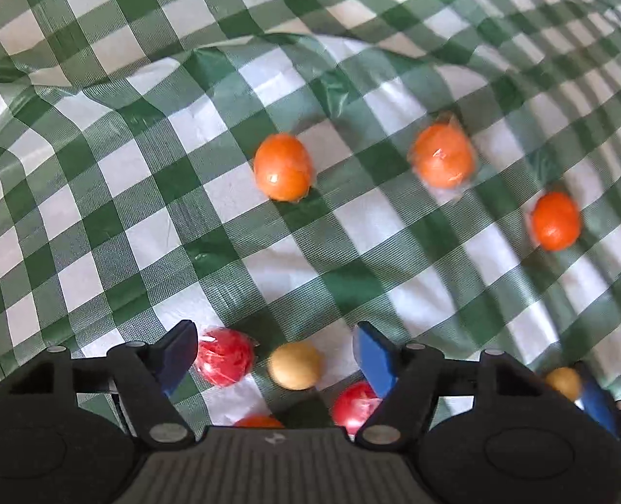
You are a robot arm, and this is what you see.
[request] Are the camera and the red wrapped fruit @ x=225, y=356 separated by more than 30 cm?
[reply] no
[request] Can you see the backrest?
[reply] no
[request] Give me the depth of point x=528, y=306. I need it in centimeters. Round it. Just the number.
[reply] 19
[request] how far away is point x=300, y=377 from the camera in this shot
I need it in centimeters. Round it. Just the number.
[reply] 18
